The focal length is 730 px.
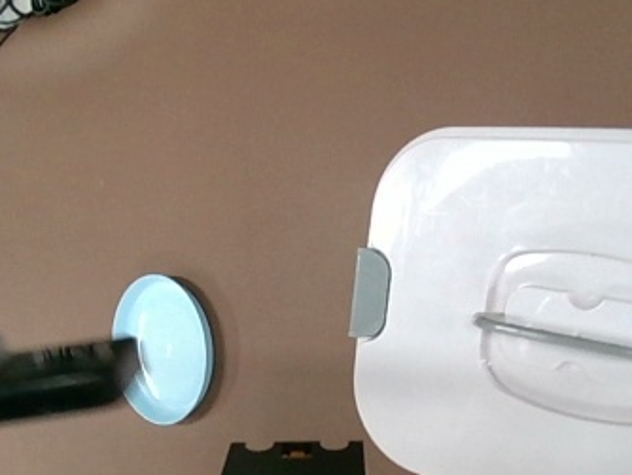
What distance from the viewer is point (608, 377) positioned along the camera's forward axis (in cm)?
40.7

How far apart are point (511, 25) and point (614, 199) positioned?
0.263 metres

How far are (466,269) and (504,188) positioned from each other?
0.185 ft

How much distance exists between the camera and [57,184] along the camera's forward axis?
1.071 meters

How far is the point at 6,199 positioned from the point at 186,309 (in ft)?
1.528

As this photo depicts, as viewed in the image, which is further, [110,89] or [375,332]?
[110,89]

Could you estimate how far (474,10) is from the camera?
0.649 meters

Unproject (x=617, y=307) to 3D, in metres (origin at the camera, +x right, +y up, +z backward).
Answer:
(0.171, -0.040, -0.405)

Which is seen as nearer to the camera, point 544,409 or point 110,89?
point 544,409

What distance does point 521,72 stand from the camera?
61.7 centimetres

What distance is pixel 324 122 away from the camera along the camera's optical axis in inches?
29.63

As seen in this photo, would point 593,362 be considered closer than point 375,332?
Yes

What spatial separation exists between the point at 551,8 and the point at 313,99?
25.4 cm

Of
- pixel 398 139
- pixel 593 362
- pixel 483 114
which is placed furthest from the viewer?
pixel 398 139

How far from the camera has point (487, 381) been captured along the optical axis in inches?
17.95

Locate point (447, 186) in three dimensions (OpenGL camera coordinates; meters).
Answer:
(0.086, 0.032, -0.481)

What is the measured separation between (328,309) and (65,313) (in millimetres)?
487

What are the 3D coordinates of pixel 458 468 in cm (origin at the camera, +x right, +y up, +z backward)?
(9.4, -15.3, -46.8)

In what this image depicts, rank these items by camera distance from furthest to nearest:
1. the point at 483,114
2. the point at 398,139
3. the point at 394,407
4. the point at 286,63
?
the point at 286,63 → the point at 398,139 → the point at 483,114 → the point at 394,407

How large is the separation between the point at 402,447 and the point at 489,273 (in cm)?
13.8

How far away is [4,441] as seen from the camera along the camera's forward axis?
117.3cm

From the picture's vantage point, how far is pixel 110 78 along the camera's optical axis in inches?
38.99

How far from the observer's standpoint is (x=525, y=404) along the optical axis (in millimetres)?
439
